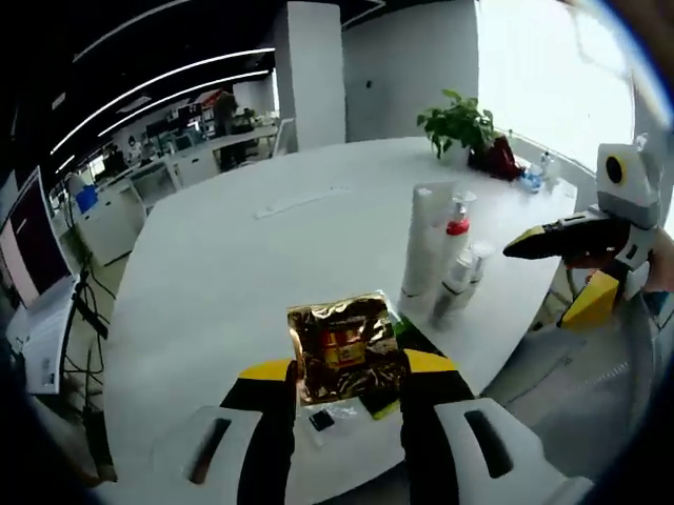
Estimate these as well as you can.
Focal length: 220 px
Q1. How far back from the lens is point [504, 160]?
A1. ~73.3cm.

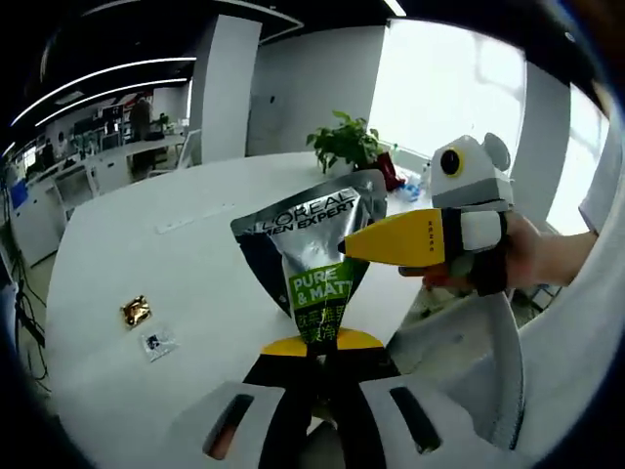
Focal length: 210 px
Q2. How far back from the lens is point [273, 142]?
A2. ~318.2cm.

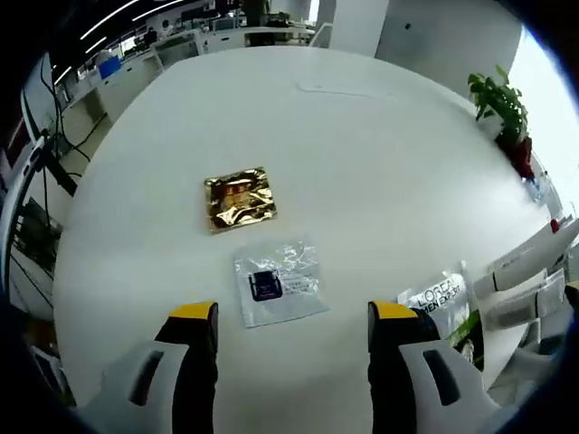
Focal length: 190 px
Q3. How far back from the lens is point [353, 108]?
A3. ~28.2cm.

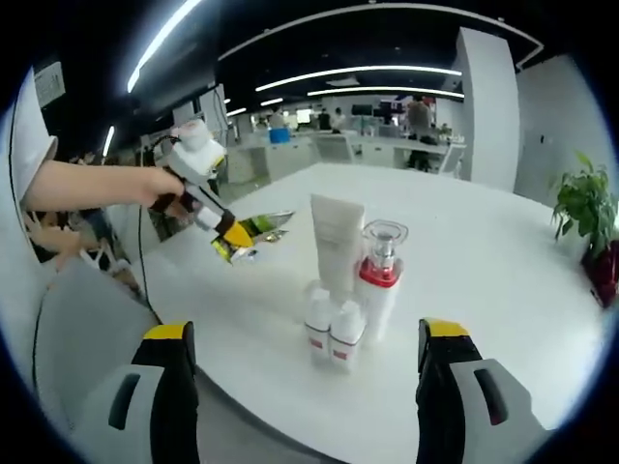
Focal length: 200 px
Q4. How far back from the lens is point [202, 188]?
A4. ~27.6cm.

